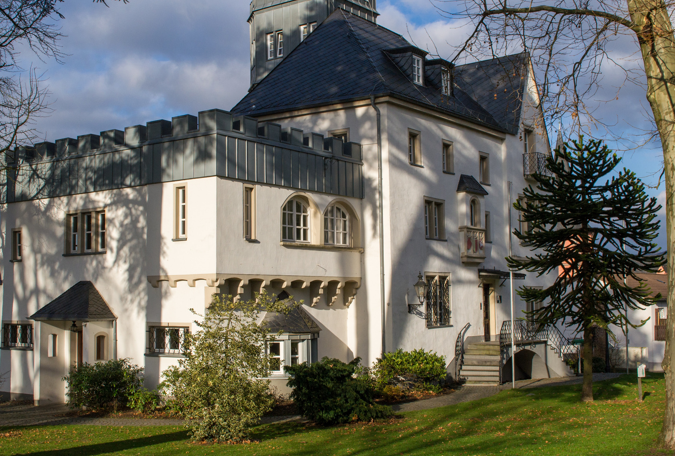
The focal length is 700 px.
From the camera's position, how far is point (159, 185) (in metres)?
19.2

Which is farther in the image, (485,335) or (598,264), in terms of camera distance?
(485,335)

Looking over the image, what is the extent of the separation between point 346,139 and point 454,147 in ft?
15.9

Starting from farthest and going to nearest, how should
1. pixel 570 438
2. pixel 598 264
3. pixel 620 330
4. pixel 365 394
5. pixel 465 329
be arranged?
pixel 620 330 → pixel 465 329 → pixel 598 264 → pixel 365 394 → pixel 570 438

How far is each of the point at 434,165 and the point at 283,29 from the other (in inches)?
735

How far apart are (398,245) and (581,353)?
16.1m

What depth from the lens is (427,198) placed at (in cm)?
2452

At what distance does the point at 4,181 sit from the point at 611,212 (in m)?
19.3

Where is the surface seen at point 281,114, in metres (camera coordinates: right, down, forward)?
(-1.98, -4.02, 24.85)

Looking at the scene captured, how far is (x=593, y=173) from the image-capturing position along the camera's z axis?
777 inches

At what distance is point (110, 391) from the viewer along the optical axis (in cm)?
1872

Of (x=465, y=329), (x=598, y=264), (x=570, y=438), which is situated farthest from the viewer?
(x=465, y=329)

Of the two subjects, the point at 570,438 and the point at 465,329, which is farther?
the point at 465,329

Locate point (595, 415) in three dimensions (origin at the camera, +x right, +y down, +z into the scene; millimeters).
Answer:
(6060, 4418, 16635)

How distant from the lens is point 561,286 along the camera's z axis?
20.7 meters

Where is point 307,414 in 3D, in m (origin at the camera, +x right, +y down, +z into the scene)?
(-0.69, 4.27, 16.01)

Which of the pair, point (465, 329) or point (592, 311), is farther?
point (465, 329)

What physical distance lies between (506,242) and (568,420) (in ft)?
44.5

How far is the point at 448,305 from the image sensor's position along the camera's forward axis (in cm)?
2524

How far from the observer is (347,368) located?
16179 mm

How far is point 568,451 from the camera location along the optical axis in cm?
1177

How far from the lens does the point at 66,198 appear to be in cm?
2180

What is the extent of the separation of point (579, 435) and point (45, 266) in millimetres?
16801
